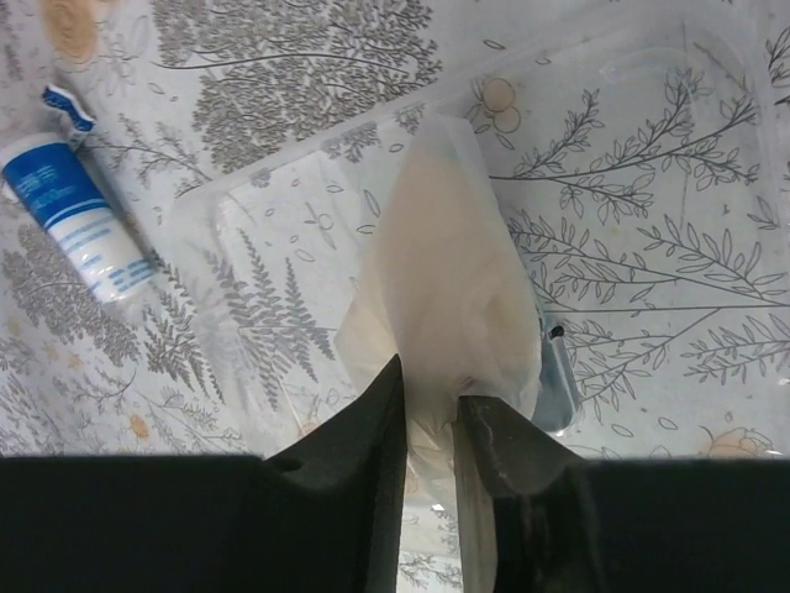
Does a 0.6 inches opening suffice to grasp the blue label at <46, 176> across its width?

No

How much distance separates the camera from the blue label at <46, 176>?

9.6 inches

